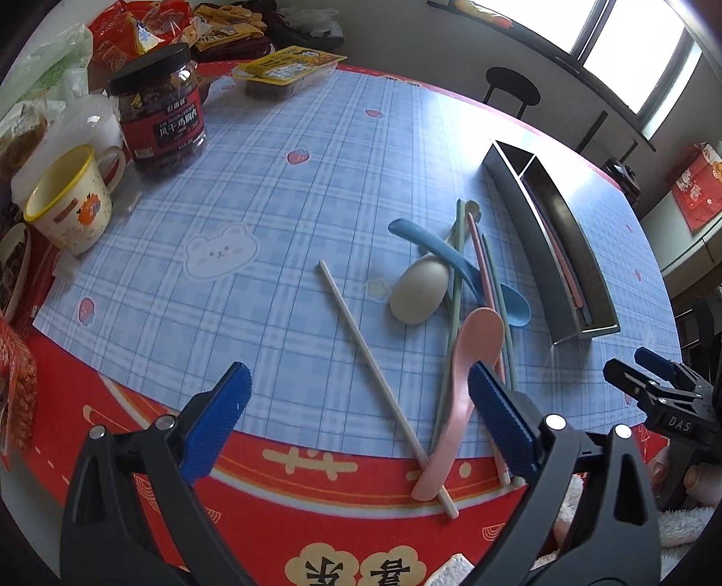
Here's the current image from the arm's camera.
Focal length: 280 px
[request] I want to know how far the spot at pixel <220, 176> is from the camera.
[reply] Close to 25.2 cm.
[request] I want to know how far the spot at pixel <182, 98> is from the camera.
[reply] Close to 18.3 cm.
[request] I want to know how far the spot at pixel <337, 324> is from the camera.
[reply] Close to 20.4 cm.
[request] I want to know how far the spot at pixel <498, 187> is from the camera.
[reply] Close to 31.8 cm.
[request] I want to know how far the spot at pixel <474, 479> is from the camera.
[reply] Close to 16.3 cm.
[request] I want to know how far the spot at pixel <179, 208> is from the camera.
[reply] Close to 22.6 cm.
